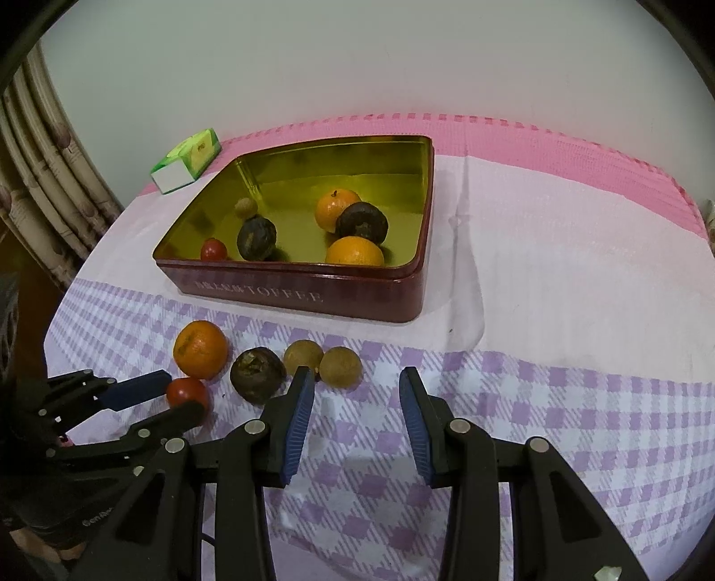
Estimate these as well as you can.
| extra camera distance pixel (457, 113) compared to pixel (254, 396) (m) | 0.198 |
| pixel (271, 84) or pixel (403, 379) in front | pixel (403, 379) |
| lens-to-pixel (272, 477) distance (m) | 0.064 |
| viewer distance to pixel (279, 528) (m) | 0.114 |
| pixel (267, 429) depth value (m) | 0.077 |
